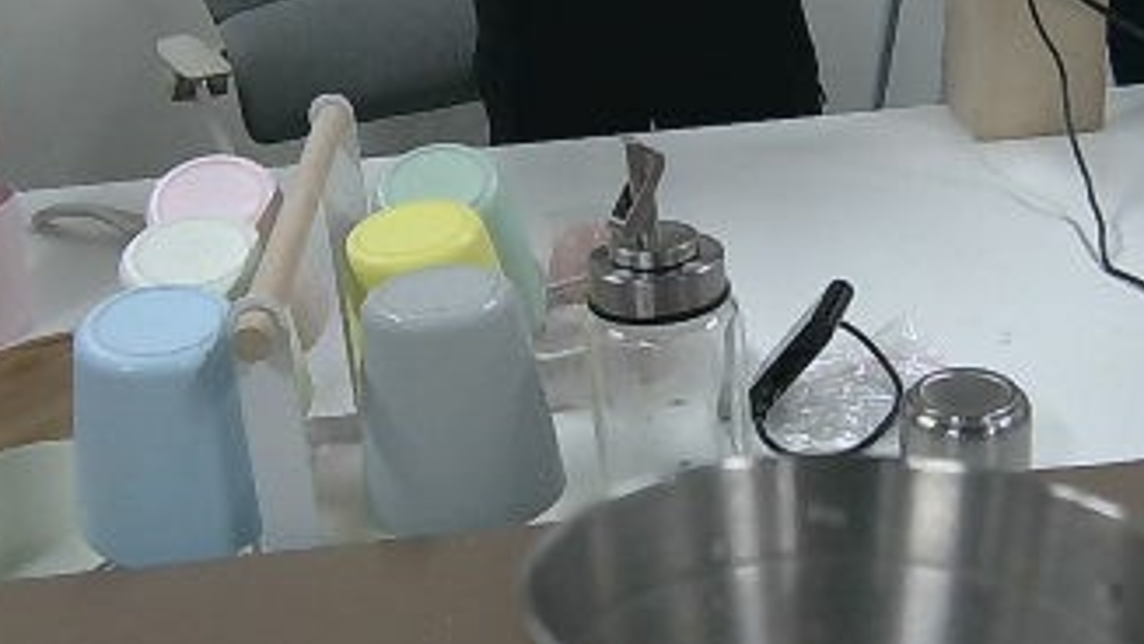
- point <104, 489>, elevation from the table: 0 cm
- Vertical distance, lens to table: 30 cm
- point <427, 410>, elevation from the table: 2 cm
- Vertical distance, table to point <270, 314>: 7 cm
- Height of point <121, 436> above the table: 2 cm
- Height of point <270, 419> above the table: 3 cm
